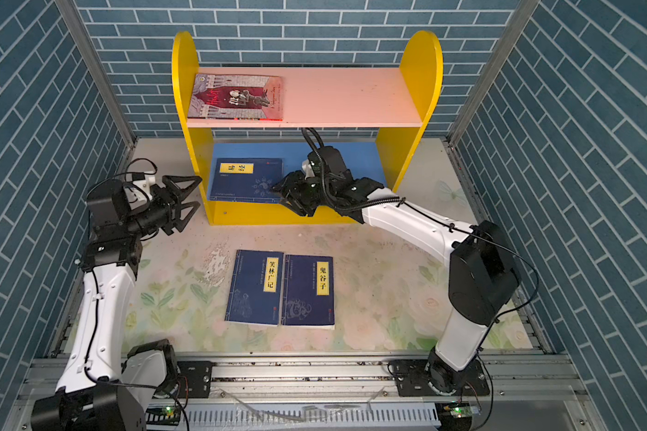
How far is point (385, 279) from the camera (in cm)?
91.1
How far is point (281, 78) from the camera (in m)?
0.793
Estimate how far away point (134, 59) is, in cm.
104.0
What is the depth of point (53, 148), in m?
0.862
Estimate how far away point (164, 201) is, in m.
0.655
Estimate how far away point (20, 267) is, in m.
0.747
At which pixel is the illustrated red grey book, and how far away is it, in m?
(238, 97), 0.741 m
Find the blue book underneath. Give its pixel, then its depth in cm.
(308, 301), 85.6 cm
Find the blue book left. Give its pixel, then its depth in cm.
(255, 286), 87.2 cm
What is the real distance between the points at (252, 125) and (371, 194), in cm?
27.7
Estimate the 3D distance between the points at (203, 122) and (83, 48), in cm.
55.8
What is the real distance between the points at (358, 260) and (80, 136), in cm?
86.6
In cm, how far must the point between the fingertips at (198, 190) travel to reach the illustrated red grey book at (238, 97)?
22.5
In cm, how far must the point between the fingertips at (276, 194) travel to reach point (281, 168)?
10.6
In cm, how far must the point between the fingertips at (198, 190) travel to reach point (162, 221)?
11.3
